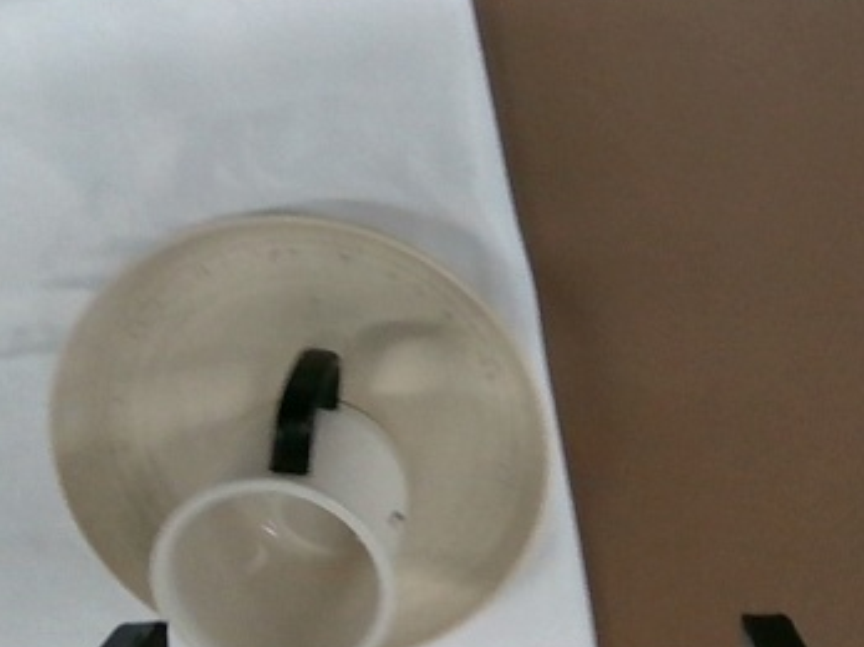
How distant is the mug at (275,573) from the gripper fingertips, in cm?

roughly 32.7 centimetres

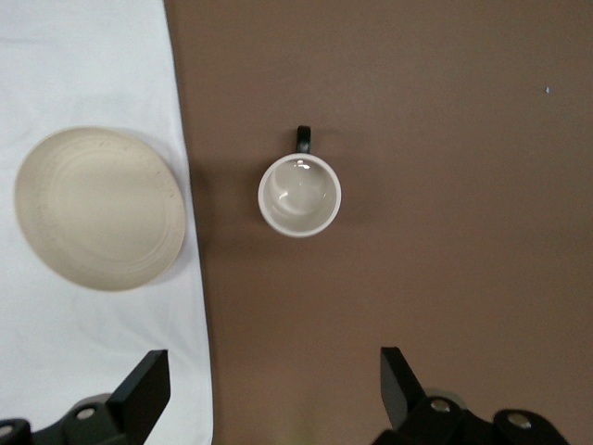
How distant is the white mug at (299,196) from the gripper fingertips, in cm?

roughly 34.8 centimetres

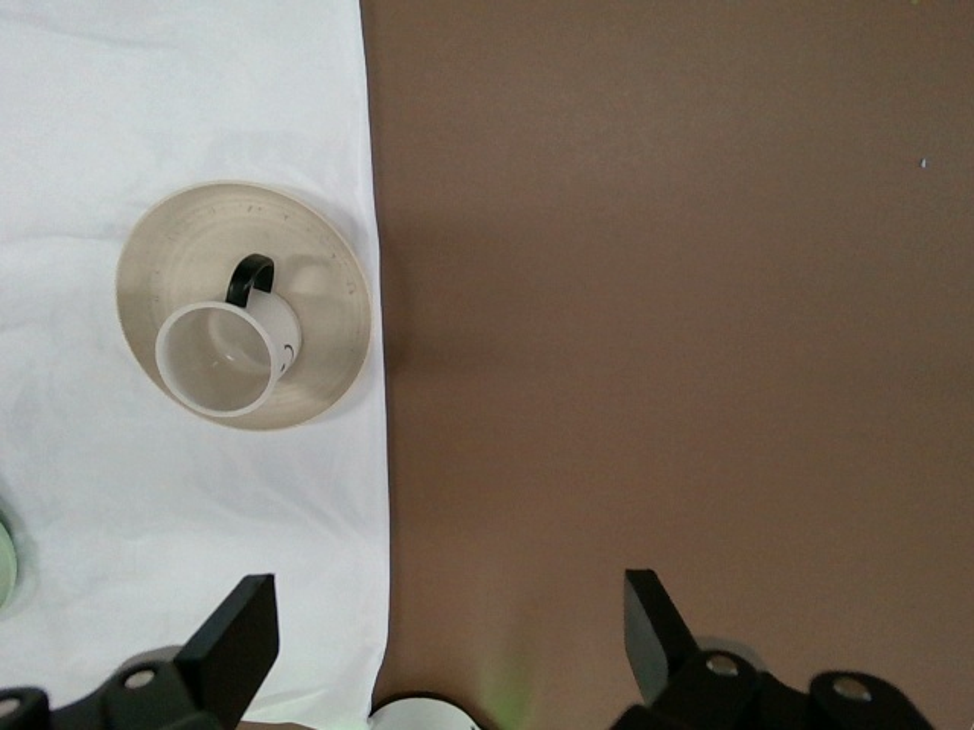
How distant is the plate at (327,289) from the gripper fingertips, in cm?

roughly 41.8 centimetres

